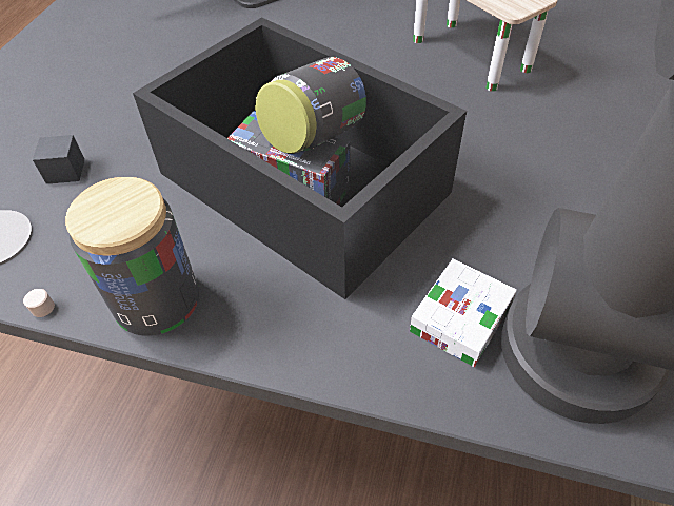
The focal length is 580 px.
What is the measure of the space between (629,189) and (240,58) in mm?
509

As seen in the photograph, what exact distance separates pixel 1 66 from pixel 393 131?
627mm

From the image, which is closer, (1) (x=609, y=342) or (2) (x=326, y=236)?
(1) (x=609, y=342)

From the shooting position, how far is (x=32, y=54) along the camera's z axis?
2.950 ft

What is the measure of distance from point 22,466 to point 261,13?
945 millimetres

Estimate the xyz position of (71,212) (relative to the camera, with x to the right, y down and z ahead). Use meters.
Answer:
(-0.226, -0.034, 0.491)

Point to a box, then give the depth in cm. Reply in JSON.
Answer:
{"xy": [462, 311], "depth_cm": 55.3}

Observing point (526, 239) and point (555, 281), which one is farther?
point (526, 239)

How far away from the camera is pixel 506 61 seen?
2.824ft

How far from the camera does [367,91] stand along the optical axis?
2.170ft

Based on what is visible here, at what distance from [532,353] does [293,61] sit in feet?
1.46

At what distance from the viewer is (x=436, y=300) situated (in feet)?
1.84

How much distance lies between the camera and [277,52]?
0.72 metres

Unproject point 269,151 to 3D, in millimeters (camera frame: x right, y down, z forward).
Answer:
(-74, -111, 632)

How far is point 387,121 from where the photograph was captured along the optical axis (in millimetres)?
671

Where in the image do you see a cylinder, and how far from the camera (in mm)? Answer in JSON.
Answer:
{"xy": [39, 303], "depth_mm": 580}

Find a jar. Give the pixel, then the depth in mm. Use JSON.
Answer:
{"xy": [134, 254], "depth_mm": 483}

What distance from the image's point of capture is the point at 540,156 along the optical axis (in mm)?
730

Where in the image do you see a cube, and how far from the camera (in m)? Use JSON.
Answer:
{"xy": [59, 159], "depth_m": 0.689}

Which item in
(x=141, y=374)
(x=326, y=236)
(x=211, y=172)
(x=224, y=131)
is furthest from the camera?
(x=141, y=374)

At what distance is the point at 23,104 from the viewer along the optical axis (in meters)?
0.82
